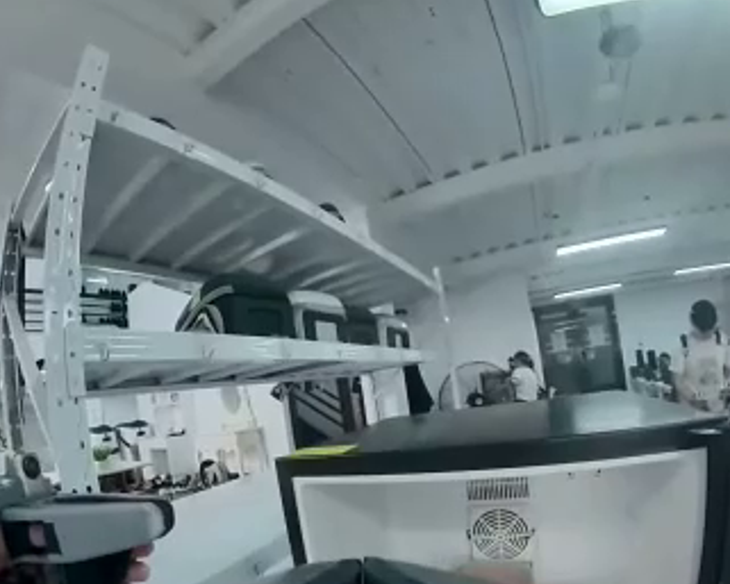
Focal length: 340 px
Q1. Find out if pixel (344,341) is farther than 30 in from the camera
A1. yes

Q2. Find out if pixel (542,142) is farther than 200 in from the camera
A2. no

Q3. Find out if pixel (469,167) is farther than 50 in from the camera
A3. yes

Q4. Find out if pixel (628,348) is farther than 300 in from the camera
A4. no

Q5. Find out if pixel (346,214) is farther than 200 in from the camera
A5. no

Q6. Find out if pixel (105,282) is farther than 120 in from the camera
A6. yes

